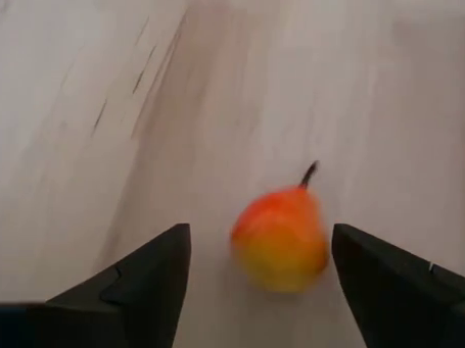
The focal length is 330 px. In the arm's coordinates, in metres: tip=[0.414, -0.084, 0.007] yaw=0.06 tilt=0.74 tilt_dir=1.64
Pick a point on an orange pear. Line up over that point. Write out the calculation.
Orange pear: at (281, 240)
Spot straight below the gripper: (264, 241)
Error right in the image ≈ 0.004 m
Error up in the image ≈ -0.003 m
Image right, in the arm's axes = (cos(yaw), sin(yaw)) = (cos(0.06), sin(0.06)) = (0.998, 0.060)
Image up, in the arm's axes = (-sin(yaw), cos(yaw)) = (-0.060, 0.998)
Move = error right × image right + error up × image up = 0.004 × (0.998, 0.060) + (-0.003) × (-0.060, 0.998) = (0.004, -0.003) m
Goal = tip + move = (0.414, -0.084) + (0.004, -0.003) = (0.418, -0.087) m
Distance to move = √(0.004² + (-0.003)²) = 0.005 m
Lined up already (within 0.02 m)? 0.005 < 0.02, so yes
